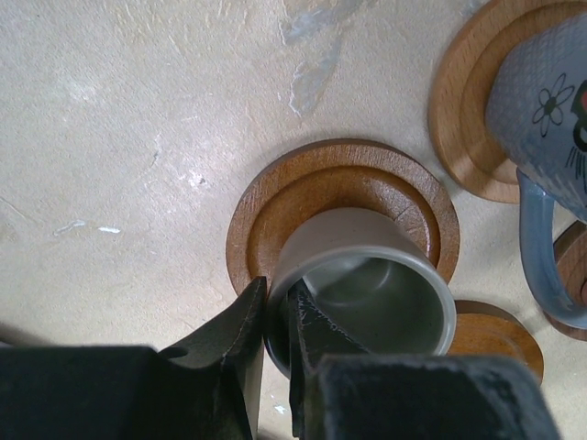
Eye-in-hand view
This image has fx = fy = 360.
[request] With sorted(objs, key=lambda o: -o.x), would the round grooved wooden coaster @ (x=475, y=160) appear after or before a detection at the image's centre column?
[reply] before
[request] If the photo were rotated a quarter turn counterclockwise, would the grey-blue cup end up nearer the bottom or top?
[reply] top
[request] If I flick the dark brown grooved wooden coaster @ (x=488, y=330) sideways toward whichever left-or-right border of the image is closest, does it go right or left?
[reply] right
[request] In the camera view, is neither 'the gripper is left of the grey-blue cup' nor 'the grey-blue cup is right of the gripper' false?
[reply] yes
